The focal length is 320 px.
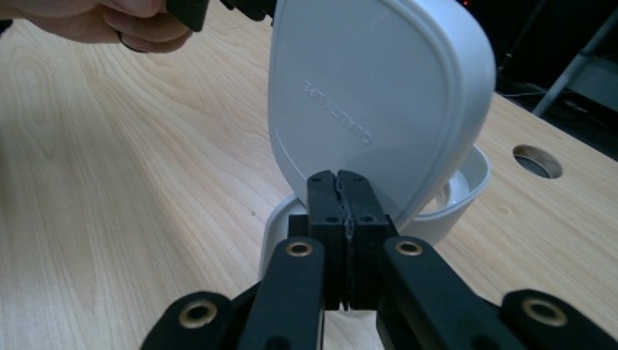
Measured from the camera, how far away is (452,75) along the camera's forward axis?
0.071 metres

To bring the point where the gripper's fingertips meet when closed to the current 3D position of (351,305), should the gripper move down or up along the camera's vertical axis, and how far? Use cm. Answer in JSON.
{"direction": "down", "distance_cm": 2.6}

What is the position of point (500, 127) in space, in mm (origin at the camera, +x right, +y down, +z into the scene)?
(218, -53, 358)

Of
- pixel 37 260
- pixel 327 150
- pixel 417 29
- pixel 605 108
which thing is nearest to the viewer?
pixel 417 29

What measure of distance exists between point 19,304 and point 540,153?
1.488 ft

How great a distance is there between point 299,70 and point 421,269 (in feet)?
0.268

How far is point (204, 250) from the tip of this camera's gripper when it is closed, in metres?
0.138

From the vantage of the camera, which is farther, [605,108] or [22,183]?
[605,108]

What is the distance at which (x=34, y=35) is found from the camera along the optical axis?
1.226 ft

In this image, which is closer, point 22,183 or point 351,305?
point 351,305

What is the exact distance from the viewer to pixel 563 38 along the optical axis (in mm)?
1530

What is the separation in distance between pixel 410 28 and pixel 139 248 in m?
0.212

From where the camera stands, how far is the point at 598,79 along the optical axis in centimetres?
122.1

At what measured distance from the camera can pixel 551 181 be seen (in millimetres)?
306

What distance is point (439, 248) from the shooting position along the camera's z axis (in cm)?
23.9

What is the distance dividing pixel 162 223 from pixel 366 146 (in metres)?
0.184

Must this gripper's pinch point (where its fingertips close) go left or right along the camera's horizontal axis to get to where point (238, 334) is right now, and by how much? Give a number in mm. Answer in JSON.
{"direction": "left", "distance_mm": 22}

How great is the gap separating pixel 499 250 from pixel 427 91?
22.1 centimetres

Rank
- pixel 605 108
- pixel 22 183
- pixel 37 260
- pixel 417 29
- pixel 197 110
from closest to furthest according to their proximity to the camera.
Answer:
pixel 417 29 < pixel 37 260 < pixel 22 183 < pixel 197 110 < pixel 605 108

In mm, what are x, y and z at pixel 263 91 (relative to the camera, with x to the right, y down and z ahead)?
(-51, -93, 354)

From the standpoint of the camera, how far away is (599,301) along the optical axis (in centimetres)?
22.4

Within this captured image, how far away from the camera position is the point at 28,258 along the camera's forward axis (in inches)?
7.83

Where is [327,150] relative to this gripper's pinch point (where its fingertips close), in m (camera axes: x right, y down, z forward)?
(-0.002, -0.016, 0.012)

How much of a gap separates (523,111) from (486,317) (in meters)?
0.425

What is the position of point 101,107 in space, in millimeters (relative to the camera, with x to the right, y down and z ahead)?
(-200, -65, 304)

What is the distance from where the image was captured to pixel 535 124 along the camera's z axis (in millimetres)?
371

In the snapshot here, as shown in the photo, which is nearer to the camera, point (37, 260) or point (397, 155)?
point (397, 155)
